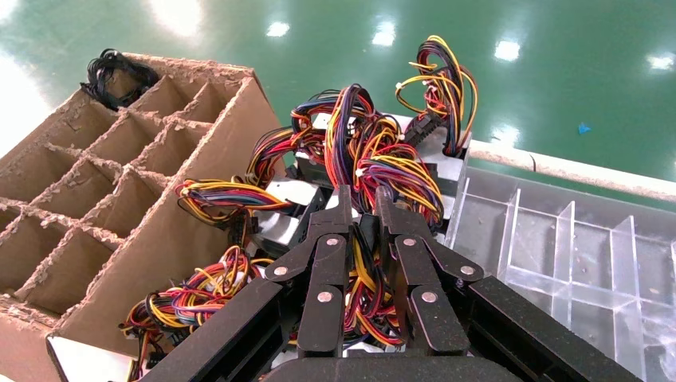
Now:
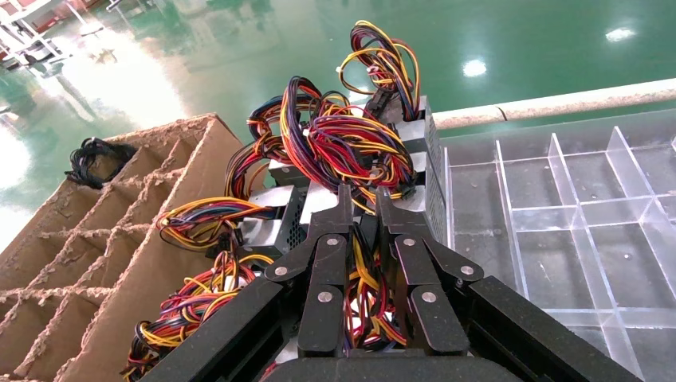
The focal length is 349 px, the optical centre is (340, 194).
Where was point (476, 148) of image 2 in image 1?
[496, 186]
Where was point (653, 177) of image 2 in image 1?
[642, 270]
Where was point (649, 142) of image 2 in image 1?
[653, 235]
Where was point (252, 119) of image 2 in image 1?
[297, 113]
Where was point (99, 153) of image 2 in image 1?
[118, 68]
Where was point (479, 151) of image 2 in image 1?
[497, 189]
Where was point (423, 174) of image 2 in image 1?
[447, 222]
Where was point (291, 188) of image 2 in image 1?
[315, 187]
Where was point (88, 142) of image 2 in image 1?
[109, 52]
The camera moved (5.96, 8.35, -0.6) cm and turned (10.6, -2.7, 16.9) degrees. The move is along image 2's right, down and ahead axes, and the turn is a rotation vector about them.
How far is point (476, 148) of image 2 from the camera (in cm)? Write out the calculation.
Same point in image 1: (496, 186)
Lens distortion: small
With the camera's turn undone = (496, 186) rotated by (-10.6, 2.7, -16.9) degrees = (516, 202)
Disparity in y = 202 - 148 = 54 px
Pixels from centre = 202 - 194 = 8 px
Depth = (focal length · move down - pixels from centre · move ahead) / disparity = (349 · 8.35 - 8 · (-0.6)) / 54 = (2914.15 - (-4.8)) / 54 = 2918.95 / 54 = 54.1 cm
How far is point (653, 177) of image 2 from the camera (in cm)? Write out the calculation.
Same point in image 1: (642, 270)
Lens distortion: small
With the camera's turn undone = (642, 270) rotated by (-10.6, 2.7, -16.9) degrees = (703, 241)
Disparity in y = 241 - 177 = 64 px
Pixels from centre = 241 - 194 = 47 px
Depth = (focal length · move down - pixels from centre · move ahead) / disparity = (349 · 8.35 - 47 · (-0.6)) / 64 = (2914.15 - (-28.2)) / 64 = 2942.35 / 64 = 46.0 cm
